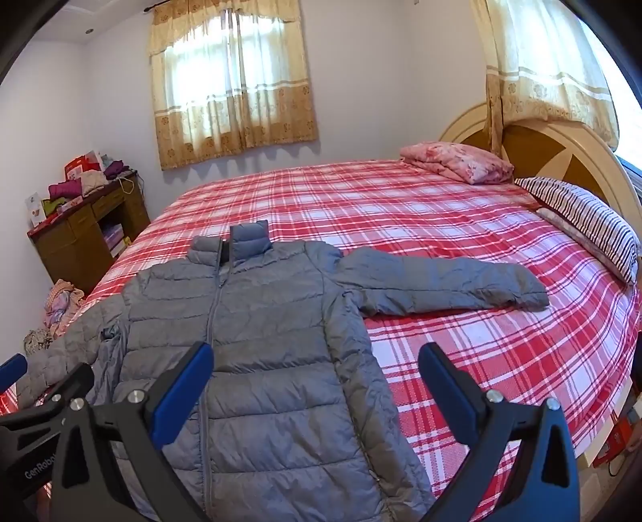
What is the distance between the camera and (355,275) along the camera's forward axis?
1.322ft

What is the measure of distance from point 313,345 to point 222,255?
312 mm

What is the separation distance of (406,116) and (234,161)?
1.732 m

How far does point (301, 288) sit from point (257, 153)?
6.702 ft

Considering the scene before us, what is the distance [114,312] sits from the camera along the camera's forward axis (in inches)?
14.05

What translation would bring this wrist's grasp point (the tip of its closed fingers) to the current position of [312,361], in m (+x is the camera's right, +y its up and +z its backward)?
(-0.003, -0.066, -0.146)

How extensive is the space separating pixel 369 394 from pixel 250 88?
229.1 cm

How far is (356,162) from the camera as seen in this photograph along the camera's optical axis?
134.2cm

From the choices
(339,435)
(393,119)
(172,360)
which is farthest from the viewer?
(393,119)

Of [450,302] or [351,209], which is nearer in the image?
[450,302]

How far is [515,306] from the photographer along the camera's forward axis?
0.315 meters

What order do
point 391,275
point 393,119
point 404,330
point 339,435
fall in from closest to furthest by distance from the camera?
point 339,435 < point 404,330 < point 391,275 < point 393,119

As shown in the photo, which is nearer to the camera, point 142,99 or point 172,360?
point 172,360

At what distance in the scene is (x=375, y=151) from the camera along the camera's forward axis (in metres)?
2.136

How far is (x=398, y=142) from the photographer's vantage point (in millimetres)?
2091

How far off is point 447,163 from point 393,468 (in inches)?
49.51

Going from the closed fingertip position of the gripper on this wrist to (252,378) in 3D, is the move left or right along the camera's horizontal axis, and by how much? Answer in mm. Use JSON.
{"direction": "left", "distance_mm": 73}

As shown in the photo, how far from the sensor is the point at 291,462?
0.191 meters

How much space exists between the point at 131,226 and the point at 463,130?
2.835 m

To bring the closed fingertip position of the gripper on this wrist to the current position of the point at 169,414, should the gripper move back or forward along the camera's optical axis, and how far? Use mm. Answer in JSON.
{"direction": "back", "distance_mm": 63}

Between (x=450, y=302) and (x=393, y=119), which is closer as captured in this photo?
(x=450, y=302)

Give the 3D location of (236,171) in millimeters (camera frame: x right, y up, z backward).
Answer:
(-724, 955, -2076)

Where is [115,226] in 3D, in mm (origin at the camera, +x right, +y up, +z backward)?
(-1714, 410, -1581)

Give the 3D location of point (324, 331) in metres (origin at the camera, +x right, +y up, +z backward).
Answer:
(0.014, -0.075, -0.310)

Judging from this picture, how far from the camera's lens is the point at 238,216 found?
77.3 centimetres

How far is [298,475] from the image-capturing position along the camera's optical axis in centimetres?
18.0

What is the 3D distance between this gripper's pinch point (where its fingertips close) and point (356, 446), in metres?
0.154
